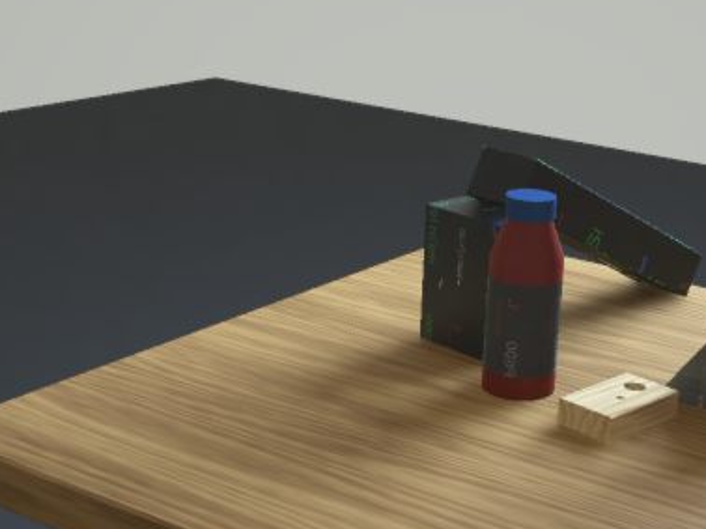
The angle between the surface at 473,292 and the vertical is 0 deg.
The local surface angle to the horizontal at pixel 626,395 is 5 deg.
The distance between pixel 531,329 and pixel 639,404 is 8 cm.
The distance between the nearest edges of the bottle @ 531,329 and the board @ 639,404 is 3 cm.
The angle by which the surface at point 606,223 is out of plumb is 0 deg.
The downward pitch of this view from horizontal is 17 deg.
